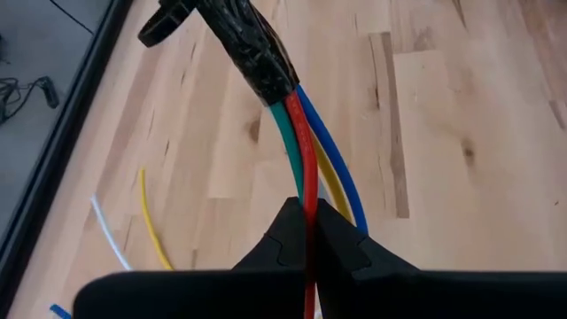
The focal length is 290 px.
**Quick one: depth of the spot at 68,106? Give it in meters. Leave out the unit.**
0.346

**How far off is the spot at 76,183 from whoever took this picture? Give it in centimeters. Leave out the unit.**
31.5

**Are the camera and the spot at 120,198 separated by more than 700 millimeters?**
nope

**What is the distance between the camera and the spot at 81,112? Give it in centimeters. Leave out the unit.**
34.9

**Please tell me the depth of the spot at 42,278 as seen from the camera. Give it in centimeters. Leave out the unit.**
27.6

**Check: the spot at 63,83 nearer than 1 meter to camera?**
nope

